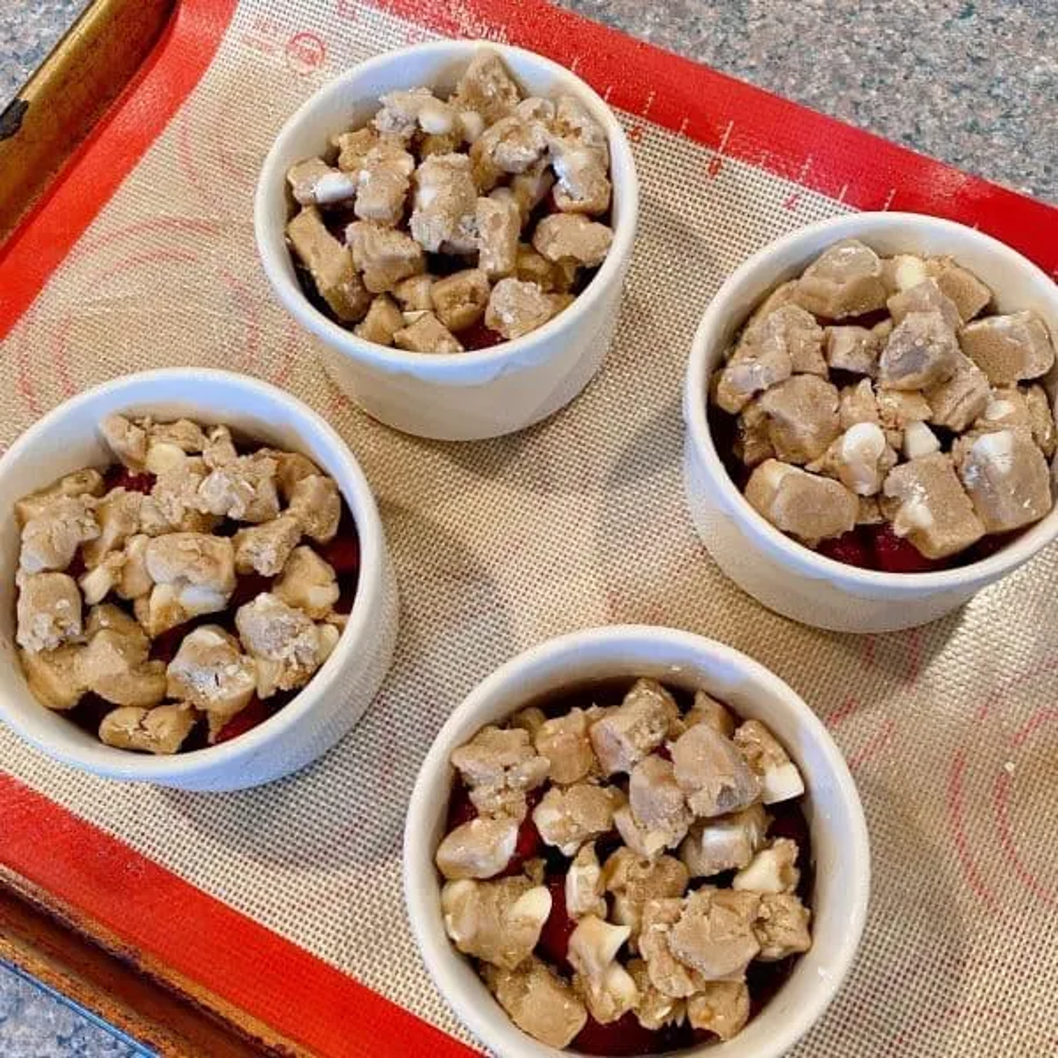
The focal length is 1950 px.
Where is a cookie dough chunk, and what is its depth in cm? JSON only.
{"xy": [801, 501], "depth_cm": 45.1}
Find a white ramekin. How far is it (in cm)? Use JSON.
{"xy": [476, 372], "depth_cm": 47.8}
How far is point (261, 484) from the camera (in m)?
0.467
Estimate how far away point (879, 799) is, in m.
0.489
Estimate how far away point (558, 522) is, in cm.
51.9
